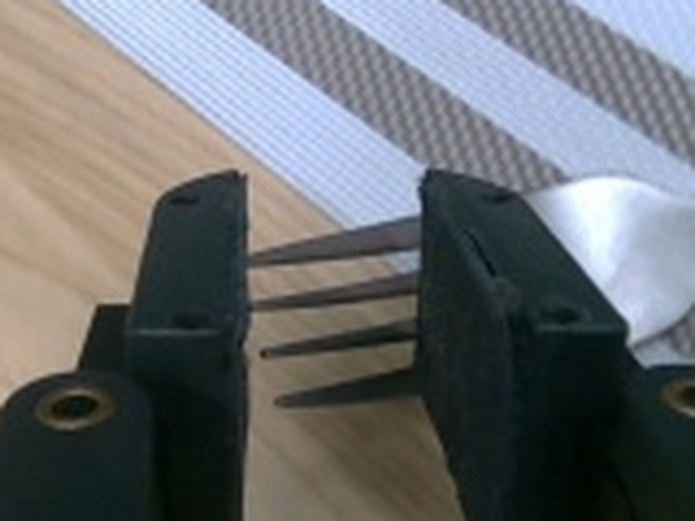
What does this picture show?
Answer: It shows a robot gripper's dark jaws over a fork, with a striped mat and a wooden-looking surface below.
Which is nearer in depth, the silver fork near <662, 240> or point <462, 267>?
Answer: point <462, 267>
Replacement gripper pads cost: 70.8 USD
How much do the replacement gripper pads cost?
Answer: 70.8 USD
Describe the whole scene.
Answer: A black two-jaw gripper is positioned over a fork, with the tines visible between its jaws. The fork lies near the edge of a woven mat with white and grey-brown stripes. Beneath is a light wood-grain surface.
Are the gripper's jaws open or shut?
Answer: Open
